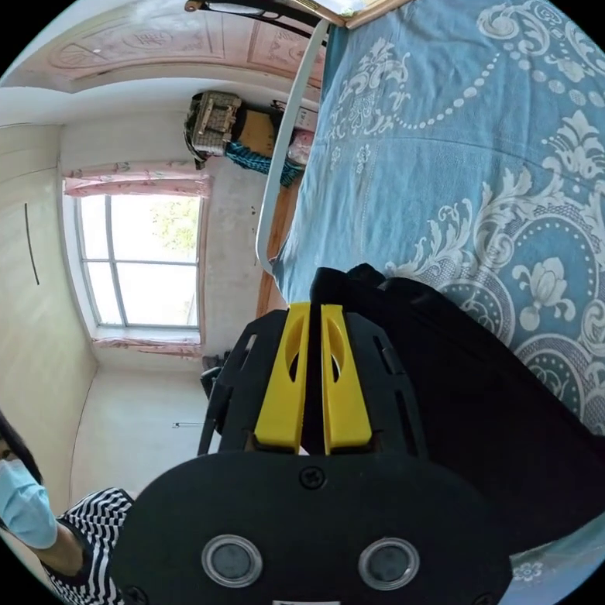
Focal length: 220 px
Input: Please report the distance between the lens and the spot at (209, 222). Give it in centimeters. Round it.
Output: 263 centimeters
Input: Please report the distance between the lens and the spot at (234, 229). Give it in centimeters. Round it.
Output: 277 centimeters
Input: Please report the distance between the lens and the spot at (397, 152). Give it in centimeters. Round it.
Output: 25 centimeters
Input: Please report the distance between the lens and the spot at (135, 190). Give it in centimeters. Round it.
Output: 203 centimeters
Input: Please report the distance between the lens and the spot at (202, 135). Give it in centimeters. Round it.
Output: 138 centimeters
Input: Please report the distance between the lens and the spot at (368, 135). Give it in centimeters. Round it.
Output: 31 centimeters
